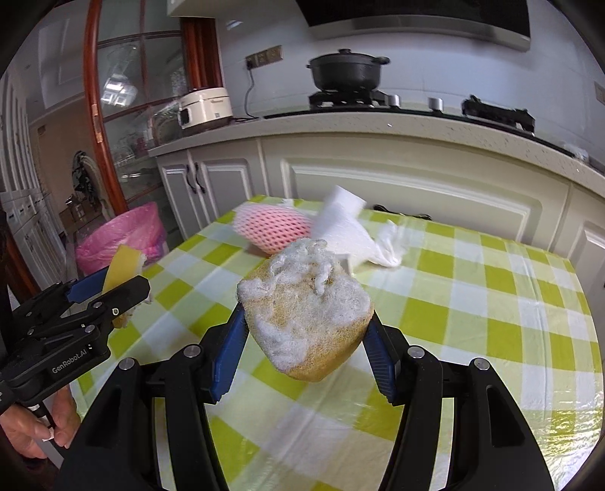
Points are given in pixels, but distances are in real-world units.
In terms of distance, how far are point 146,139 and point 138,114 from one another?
169 mm

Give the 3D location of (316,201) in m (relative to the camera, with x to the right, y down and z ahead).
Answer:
(0.027, -0.110, 0.533)

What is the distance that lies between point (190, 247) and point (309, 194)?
1.023 feet

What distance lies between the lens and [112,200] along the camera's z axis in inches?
35.30

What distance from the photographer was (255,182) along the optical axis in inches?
26.06

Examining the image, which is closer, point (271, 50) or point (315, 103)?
point (315, 103)

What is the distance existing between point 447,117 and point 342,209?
0.288m

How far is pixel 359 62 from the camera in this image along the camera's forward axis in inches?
19.26

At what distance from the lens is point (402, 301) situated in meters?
0.264

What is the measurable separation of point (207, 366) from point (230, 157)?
2.305 feet

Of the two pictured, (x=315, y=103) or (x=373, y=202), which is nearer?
(x=373, y=202)

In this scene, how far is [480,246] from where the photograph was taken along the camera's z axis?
1.074 ft

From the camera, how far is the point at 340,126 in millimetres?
408

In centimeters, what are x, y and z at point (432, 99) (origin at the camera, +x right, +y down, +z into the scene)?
(26.9, -31.6, 36.3)

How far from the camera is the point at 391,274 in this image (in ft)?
1.004

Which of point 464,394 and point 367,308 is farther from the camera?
point 367,308

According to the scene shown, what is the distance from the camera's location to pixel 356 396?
178mm

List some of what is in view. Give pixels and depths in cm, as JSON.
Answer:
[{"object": "worn sponge", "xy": [306, 321], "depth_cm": 9.7}]
